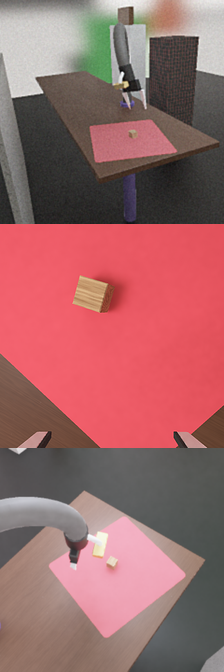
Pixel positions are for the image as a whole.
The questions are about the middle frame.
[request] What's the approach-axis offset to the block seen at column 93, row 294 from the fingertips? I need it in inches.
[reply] Approximately 2.4 inches.
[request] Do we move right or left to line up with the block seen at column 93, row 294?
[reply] Left.
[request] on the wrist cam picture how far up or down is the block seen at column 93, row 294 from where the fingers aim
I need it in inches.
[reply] 4.1 inches up.
